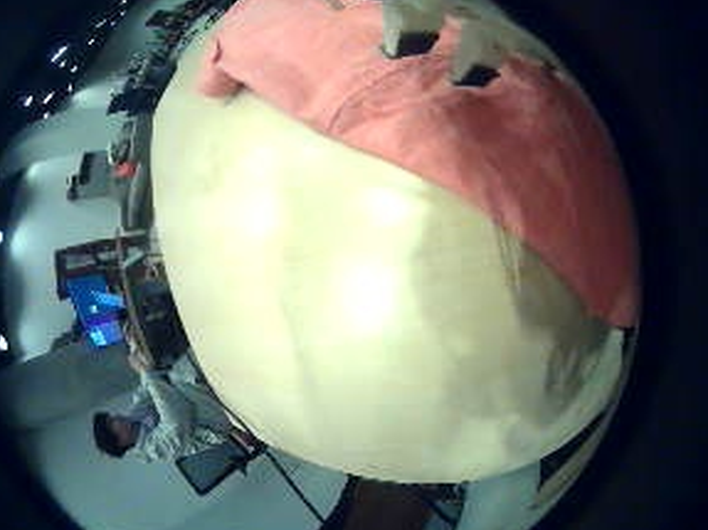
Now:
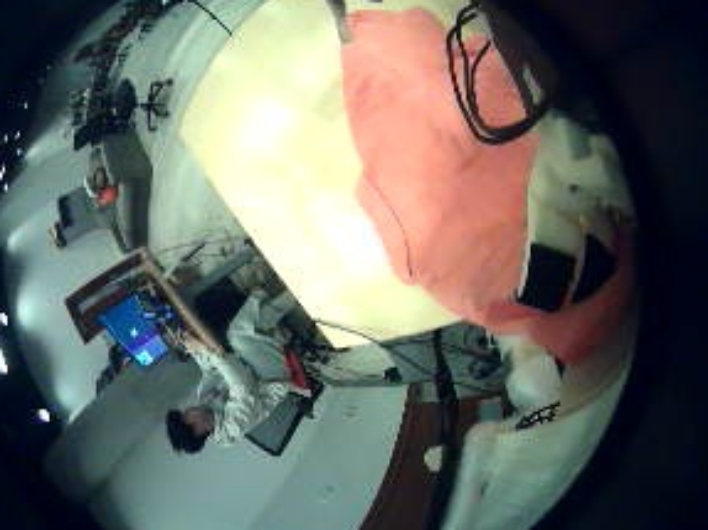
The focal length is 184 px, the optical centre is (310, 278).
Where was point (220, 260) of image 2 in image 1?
hidden
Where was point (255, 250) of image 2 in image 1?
hidden
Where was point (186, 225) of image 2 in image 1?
hidden
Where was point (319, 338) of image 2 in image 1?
hidden
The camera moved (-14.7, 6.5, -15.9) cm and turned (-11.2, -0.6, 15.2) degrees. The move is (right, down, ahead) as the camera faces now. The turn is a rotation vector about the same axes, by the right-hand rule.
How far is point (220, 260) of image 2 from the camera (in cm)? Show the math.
In image 1: hidden, so can't triangulate
Depth by eye: about 184.8 cm
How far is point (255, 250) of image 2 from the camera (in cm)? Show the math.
In image 1: hidden, so can't triangulate
Depth by eye: about 129.6 cm
